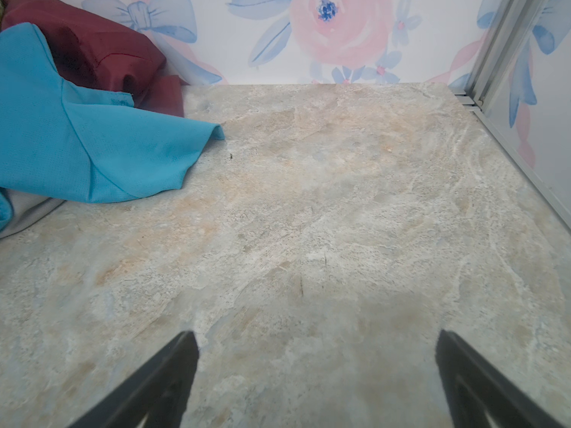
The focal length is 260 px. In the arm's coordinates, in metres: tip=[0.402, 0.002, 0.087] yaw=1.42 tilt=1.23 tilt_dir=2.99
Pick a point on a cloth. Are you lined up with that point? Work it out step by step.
Cloth: at (104, 57)
Going straight down, the gripper lands at: (312, 389)
Gap right in the picture ≈ -0.233 m
Gap up in the picture ≈ 0.277 m
Picture right, in the arm's axes = (cos(yaw), sin(yaw)) = (cos(1.42), sin(1.42)) = (0.150, 0.989)
Picture up, in the arm's axes = (-sin(yaw), cos(yaw)) = (-0.989, 0.150)
Move = gap right × picture right + gap up × picture up = -0.233 × (0.150, 0.989) + 0.277 × (-0.989, 0.150) = (-0.309, -0.189) m
Target = tip + move = (0.402, 0.002) + (-0.309, -0.189) = (0.093, -0.187) m
Length of the move = √((-0.309)² + (-0.189)²) = 0.362 m
Lined up (within 0.02 m)? 0.362 ≥ 0.02, so no
